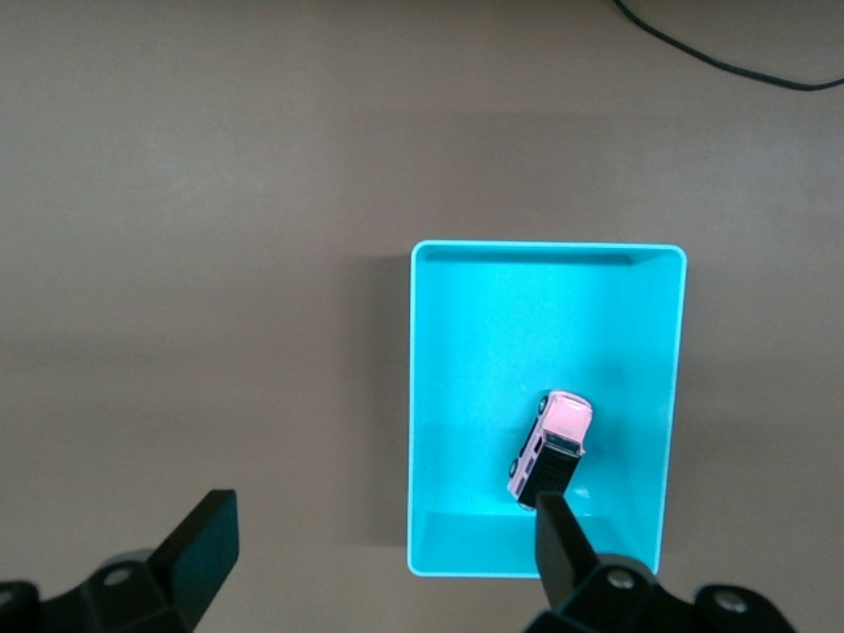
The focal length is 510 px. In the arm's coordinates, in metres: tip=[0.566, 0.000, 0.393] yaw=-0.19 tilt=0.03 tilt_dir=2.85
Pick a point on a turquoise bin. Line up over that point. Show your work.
Turquoise bin: at (517, 319)
Going straight down, the gripper lands at: (422, 332)
Gap right in the image ≈ 0.103 m
Gap up in the image ≈ 0.014 m
Image right, in the arm's axes = (cos(yaw), sin(yaw)) = (cos(-0.19), sin(-0.19)) = (0.982, -0.189)
Image up, in the arm's axes = (-sin(yaw), cos(yaw)) = (0.189, 0.982)
Move = gap right · image right + gap up · image up = 0.103 · (0.982, -0.189) + 0.014 · (0.189, 0.982) = (0.104, -0.006) m
New position = tip + move = (0.566, 0.000) + (0.104, -0.006) = (0.670, -0.006) m
Length of the move = √(0.104² + (-0.006)²) = 0.104 m
Lined up already (within 0.02 m)? 0.104 ≥ 0.02, so no
